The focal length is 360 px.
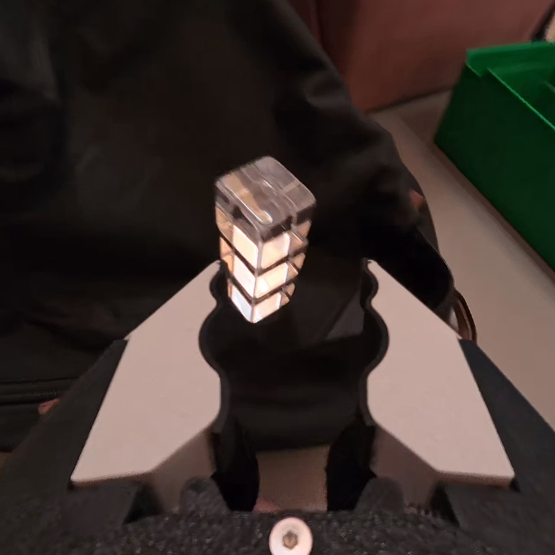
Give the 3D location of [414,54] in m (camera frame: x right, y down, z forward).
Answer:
(0.160, -0.253, 0.411)

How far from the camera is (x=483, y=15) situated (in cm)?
42.4

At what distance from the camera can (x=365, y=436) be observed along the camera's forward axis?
0.236ft

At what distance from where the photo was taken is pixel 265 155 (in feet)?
0.857

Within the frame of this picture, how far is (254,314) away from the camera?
0.802 ft

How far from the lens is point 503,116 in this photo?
0.359 meters

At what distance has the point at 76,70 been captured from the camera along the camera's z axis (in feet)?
0.674

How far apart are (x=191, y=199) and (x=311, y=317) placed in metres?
0.120

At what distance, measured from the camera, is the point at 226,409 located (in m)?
0.073

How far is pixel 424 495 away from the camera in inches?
2.43

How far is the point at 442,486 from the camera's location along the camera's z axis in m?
0.058

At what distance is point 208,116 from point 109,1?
72 millimetres

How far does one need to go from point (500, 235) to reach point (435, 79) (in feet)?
0.792

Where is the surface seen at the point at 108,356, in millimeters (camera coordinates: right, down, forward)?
(-40, 20, 88)

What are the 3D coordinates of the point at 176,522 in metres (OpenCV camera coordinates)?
(-0.014, 0.036, 0.051)
